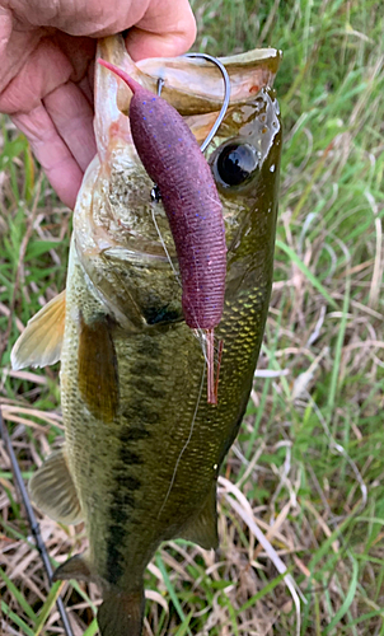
<question>For this image, determine the depth of the fishing hook. Answer in centimetres.</question>
<answer>~23.1 centimeters</answer>
<question>What is the depth value of the soft plastic lure in centimetres?</question>
<answer>~19.9 centimeters</answer>
<question>does the spot at pixel <97, 543> sit further than 10 centimeters away from the lens
True or false?</question>
<answer>true</answer>
<question>I'd like the distance from the camera to the spot at pixel <173, 383>. Answer in centimetres.</question>
<answer>~26.8 centimeters</answer>
<question>The fishing hook seen at <219, 116> is how far from the spot at pixel <190, 174> in centimetres?</question>
<answer>~4.3 centimeters</answer>
